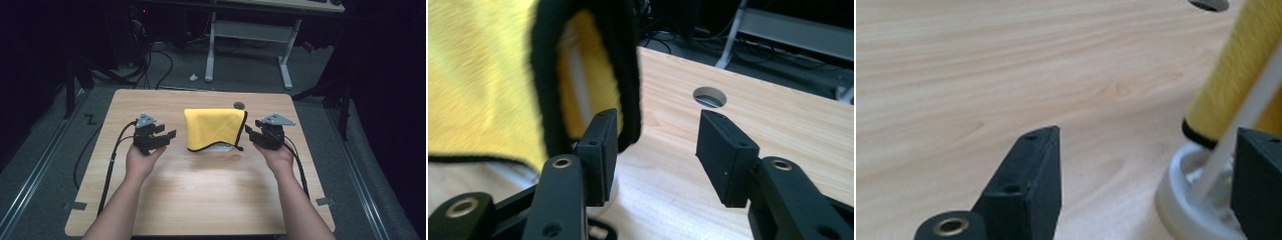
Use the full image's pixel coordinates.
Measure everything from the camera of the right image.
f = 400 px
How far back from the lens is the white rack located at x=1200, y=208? About 19.6 cm.
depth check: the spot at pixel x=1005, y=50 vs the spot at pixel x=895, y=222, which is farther I think the spot at pixel x=1005, y=50.
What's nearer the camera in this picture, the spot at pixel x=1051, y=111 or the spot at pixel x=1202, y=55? The nearer one is the spot at pixel x=1051, y=111.
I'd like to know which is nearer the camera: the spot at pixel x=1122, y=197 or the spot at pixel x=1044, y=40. The spot at pixel x=1122, y=197 is the nearer one.
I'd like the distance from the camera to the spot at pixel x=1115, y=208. About 22.2 cm from the camera.
